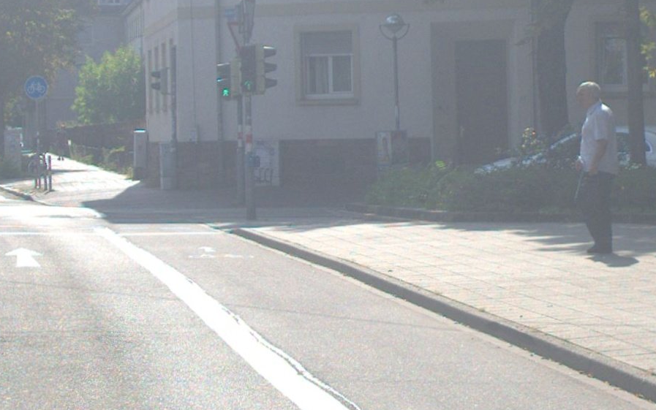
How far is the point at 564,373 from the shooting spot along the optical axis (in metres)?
15.4

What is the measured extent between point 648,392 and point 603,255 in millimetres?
10566

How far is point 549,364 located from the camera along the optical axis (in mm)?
16130

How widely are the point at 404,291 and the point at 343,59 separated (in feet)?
112

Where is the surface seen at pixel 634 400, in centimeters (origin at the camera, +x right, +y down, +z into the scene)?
(172, 109, 1406)

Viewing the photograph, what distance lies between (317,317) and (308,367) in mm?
3771

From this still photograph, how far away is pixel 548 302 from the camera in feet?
65.5

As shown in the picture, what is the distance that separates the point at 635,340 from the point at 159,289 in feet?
24.9

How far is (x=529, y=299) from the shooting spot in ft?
66.4

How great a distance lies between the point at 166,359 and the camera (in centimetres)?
1633

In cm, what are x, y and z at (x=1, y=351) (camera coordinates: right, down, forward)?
(-220, 98, 1686)

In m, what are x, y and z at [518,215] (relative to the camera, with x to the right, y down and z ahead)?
(2.51, 0.13, 33.11)

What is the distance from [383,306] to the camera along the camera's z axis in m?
20.8

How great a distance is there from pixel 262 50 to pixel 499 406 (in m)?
38.6

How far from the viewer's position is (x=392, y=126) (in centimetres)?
5616

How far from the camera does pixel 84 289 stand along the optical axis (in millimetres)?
22932

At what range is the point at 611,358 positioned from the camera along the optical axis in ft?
51.0

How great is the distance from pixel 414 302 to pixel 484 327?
2.38 metres
